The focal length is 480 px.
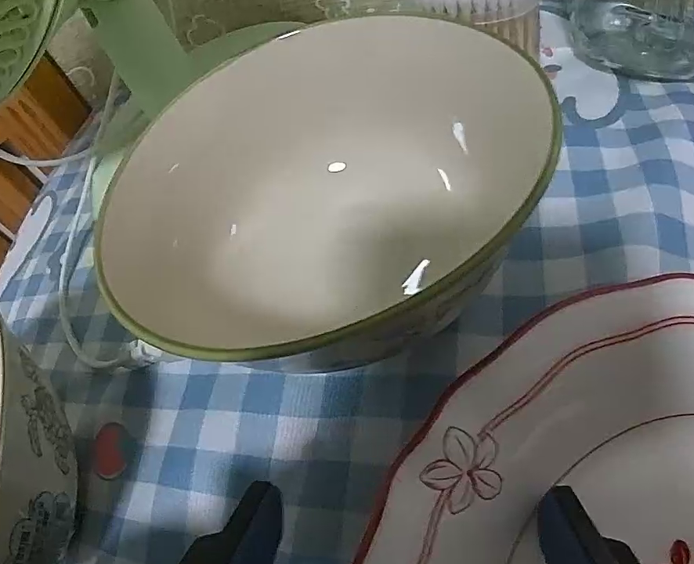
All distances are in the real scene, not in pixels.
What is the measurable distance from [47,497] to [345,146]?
14.8 cm

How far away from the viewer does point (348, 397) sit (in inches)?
5.89

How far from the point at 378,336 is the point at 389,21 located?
0.110 metres

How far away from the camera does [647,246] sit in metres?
0.144

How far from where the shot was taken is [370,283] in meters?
0.149

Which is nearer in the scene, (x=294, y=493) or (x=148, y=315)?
(x=148, y=315)

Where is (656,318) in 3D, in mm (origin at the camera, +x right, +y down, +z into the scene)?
(79, 7, 105)

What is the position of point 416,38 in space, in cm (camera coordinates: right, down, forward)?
(1.9, -7.8, 13.8)

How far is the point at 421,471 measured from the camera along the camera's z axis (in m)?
0.101

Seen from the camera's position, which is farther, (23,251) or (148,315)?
(23,251)

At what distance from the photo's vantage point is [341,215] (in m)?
0.160

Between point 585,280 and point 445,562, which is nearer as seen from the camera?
point 445,562

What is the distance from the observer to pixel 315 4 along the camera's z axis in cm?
29.0

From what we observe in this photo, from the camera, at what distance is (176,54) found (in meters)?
0.219

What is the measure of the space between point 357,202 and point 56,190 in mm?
257

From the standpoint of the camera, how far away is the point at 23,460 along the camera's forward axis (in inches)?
4.22

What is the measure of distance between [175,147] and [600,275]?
14.5 cm

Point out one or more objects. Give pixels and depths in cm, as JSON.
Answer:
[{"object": "large green-rimmed bowl", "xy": [324, 187], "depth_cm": 16.4}]
